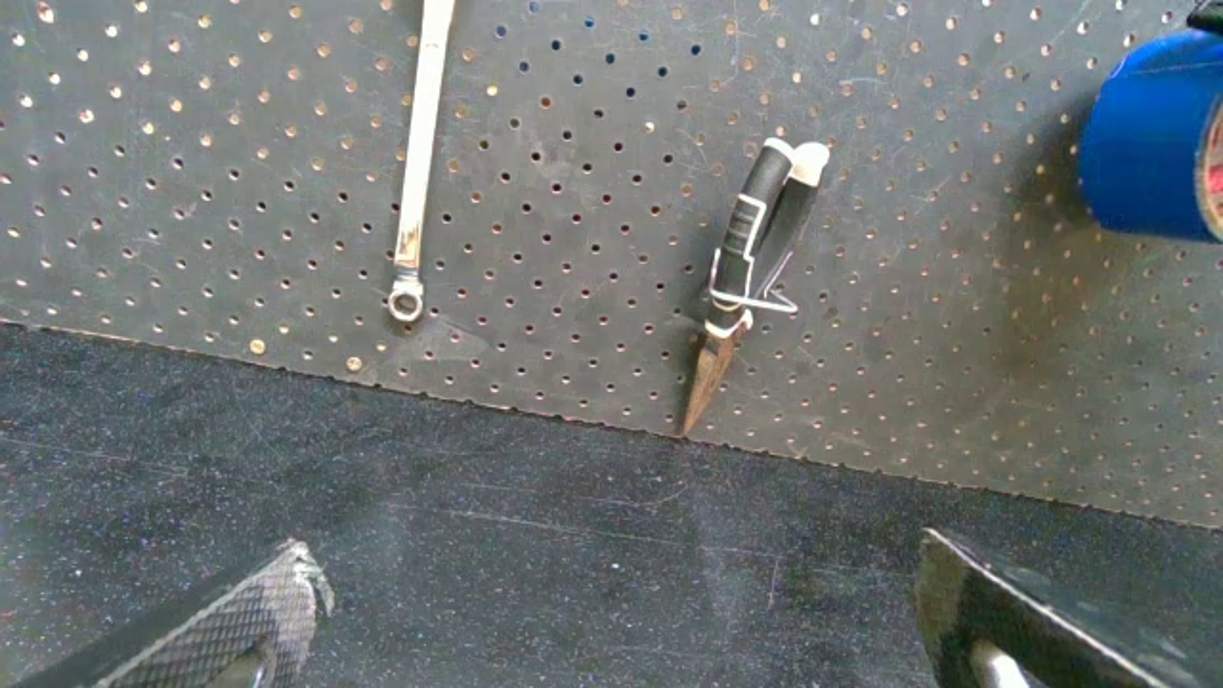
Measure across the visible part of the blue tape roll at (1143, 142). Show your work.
Actual span ≈ 9.2 cm
Edges: (1151, 43), (1151, 232)
Span in the image = 232 - 43 = 189 px
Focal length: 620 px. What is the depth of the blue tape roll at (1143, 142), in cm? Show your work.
Distance = focal length · actual span / span in the image = 620 · 9.2 / 189 = 30.2 cm
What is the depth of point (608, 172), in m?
0.313
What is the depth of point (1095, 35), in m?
0.300
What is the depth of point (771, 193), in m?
0.300
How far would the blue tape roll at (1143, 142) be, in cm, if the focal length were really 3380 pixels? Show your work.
Distance = focal length · actual span / span in the image = 3380 · 9.2 / 189 = 164.5 cm
